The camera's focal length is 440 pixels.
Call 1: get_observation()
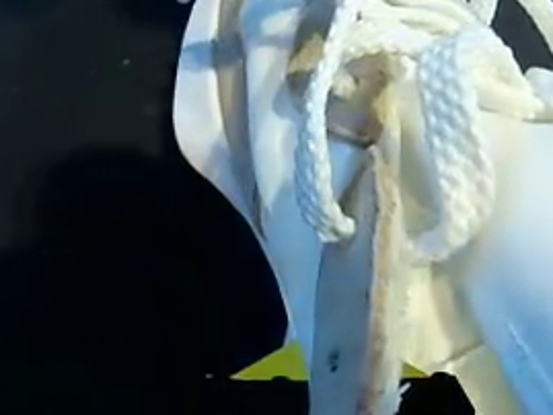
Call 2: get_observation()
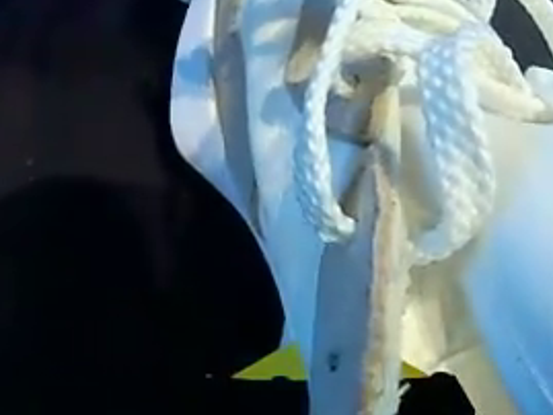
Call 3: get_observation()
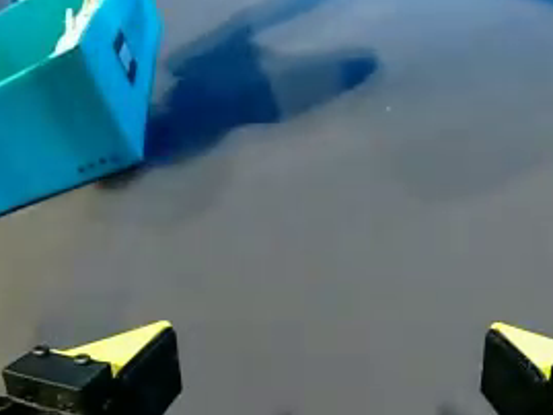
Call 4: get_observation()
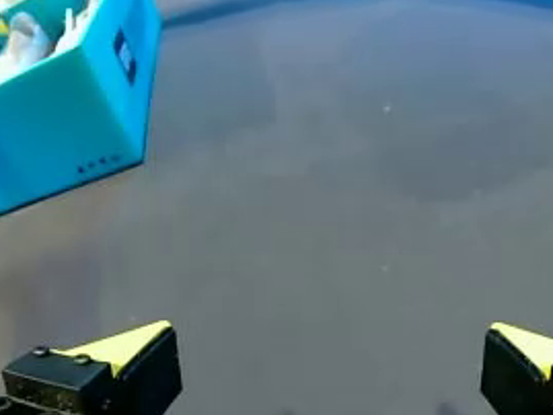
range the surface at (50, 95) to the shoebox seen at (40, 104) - 1.5 centimeters
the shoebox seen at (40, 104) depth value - 34.9 centimeters
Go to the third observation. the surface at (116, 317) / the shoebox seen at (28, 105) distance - 20.7 centimeters
